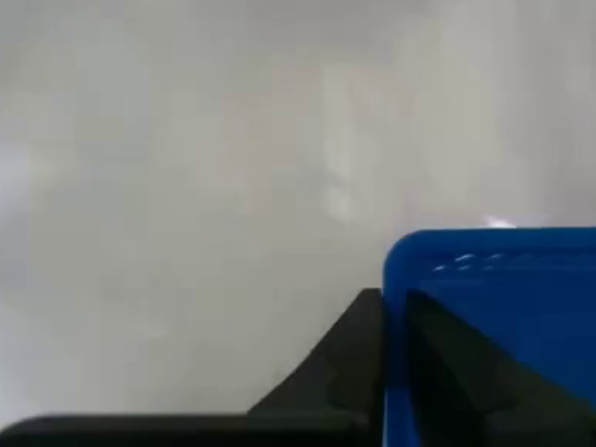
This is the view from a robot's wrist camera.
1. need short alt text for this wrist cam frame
Blue bin corner beside dark gripper, pale surface
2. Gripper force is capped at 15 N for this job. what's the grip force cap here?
The grip force is capped at 15 N.
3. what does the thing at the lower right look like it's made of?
smooth, shiny plastic
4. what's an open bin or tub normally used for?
holding or carrying things
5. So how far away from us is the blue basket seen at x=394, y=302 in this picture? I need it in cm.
9.6 centimeters.
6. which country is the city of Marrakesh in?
Marrakesh is in Morocco.
